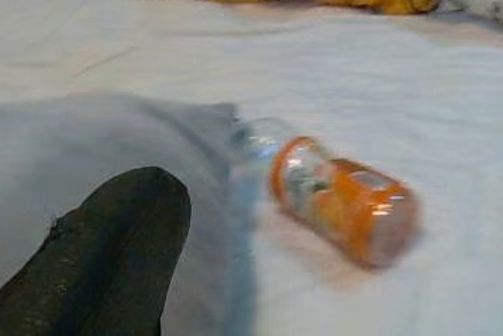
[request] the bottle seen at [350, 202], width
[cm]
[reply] About 5.1 centimeters
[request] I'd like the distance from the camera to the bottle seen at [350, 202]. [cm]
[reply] About 36.5 centimeters
